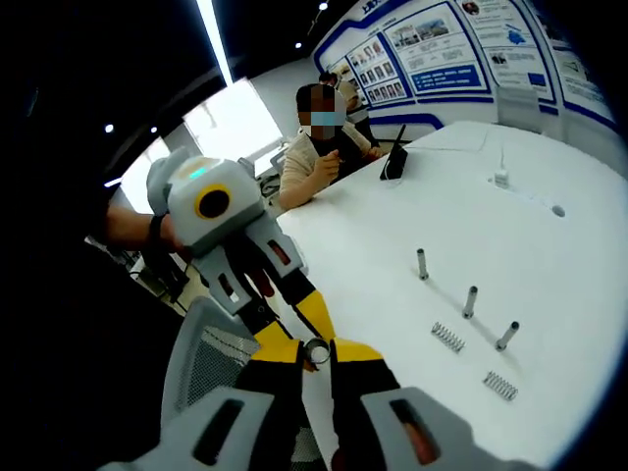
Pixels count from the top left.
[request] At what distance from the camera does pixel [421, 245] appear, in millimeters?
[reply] 349 mm from the camera.
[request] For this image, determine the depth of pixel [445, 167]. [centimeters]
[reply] 50.6 cm or so.
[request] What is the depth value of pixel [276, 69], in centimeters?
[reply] It's about 328.1 cm away.
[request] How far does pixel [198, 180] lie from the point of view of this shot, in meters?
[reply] Approximately 0.112 m.
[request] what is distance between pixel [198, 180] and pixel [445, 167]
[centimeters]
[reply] Approximately 63.7 cm.
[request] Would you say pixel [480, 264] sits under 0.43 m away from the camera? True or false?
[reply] true
